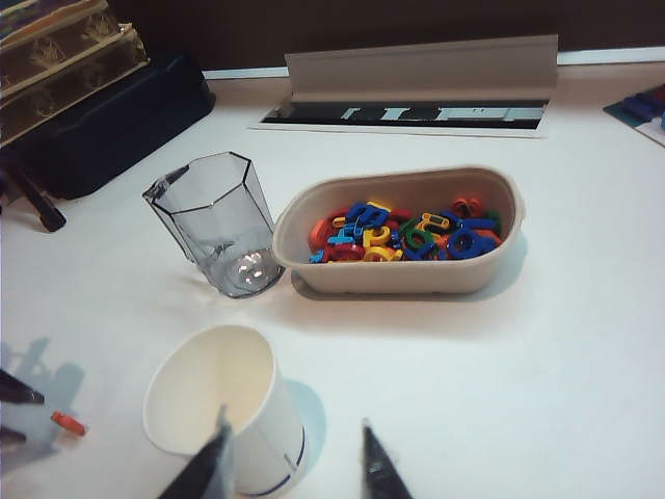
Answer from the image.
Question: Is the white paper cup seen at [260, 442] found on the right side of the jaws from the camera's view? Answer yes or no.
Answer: no

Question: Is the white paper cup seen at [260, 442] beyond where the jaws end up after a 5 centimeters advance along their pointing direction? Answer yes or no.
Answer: yes

